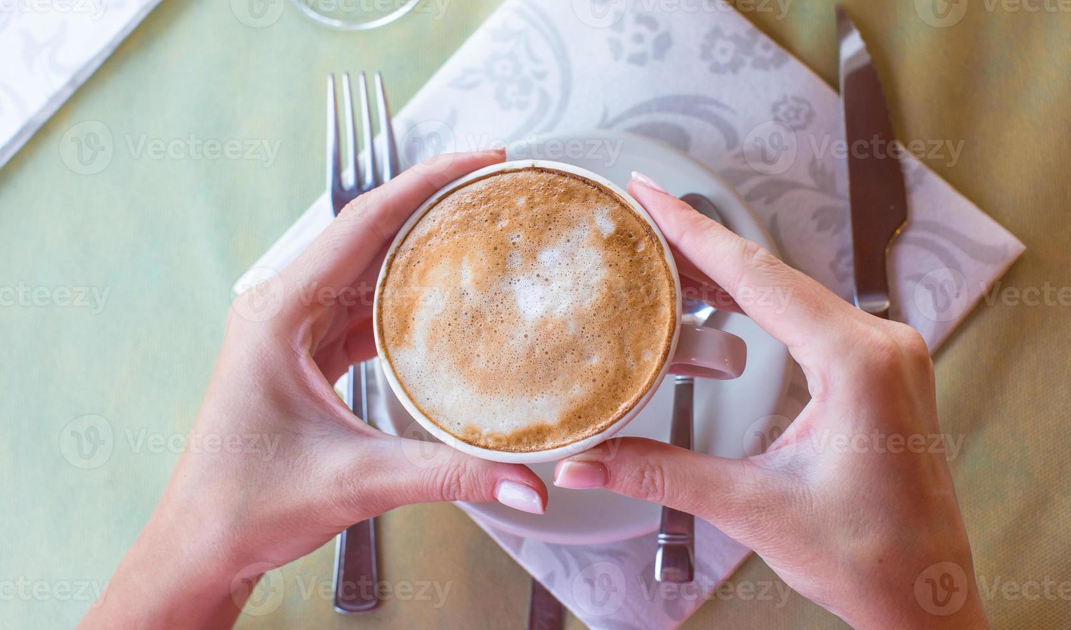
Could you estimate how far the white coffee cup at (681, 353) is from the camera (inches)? 9.4
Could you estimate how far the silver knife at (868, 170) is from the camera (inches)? 12.2
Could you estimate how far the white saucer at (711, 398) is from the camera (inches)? 11.4
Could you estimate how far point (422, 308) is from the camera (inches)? 9.4
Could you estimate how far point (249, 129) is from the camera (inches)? 14.2
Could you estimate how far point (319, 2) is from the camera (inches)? 14.2
